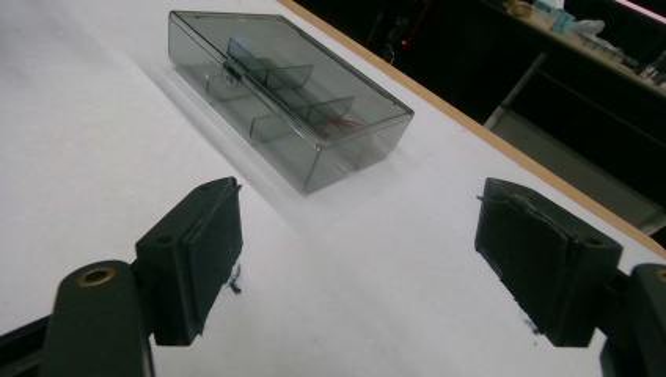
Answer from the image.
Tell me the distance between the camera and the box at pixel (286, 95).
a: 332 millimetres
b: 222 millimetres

a

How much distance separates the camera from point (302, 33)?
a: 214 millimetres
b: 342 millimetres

b

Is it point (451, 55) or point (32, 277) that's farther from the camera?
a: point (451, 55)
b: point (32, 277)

a

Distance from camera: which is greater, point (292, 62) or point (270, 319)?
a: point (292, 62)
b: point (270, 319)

a

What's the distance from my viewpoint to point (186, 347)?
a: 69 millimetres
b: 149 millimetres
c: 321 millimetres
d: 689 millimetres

b

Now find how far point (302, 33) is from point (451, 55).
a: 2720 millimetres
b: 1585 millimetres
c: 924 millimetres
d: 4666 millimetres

b

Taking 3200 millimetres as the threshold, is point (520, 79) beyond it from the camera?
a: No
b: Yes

a

